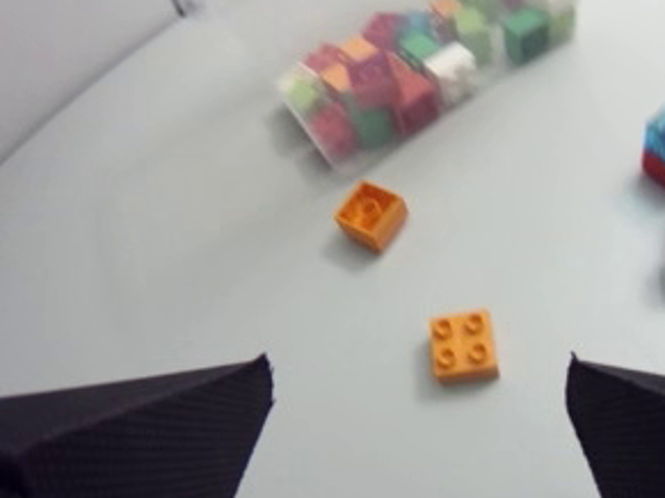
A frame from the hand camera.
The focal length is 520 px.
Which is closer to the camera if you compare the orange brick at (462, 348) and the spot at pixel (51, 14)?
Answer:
The orange brick at (462, 348).
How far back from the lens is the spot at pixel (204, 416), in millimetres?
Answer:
Around 91 millimetres.
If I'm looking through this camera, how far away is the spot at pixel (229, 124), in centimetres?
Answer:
Around 44.9 centimetres.
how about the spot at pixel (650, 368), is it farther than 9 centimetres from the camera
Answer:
Yep.
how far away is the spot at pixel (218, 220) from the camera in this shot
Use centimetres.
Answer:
Around 39.0 centimetres.
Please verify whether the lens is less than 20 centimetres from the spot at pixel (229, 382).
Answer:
Yep.
